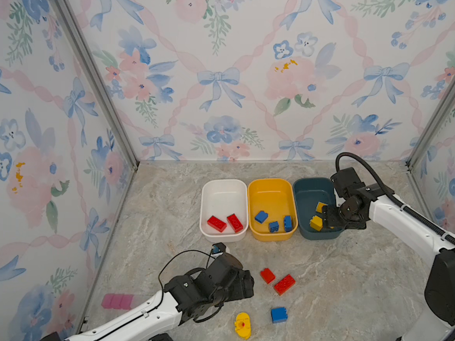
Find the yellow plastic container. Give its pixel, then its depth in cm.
(272, 210), 106.2 cm
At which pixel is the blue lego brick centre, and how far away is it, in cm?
(279, 315), 84.3 cm
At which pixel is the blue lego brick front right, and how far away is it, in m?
(262, 215), 1.049 m
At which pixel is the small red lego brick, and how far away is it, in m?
(268, 276), 0.913 m
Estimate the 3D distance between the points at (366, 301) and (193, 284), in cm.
55.8
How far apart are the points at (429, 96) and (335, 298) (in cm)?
77.5
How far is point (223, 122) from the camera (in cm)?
112.1
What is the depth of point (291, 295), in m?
0.882
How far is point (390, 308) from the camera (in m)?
0.857
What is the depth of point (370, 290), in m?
0.895
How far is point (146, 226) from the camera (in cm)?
103.3
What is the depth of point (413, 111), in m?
1.077
